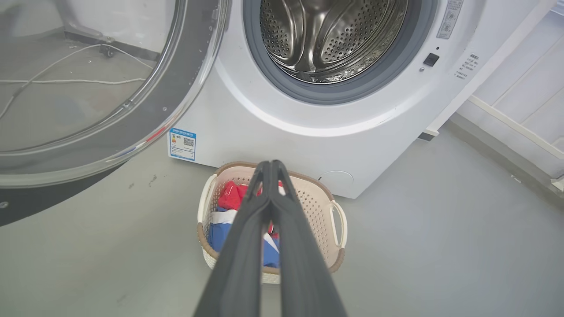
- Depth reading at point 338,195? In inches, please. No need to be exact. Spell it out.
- Twenty-eight inches.
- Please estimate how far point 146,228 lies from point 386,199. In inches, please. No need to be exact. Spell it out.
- Thirty-one inches.
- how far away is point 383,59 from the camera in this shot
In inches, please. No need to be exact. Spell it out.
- Eighteen inches.
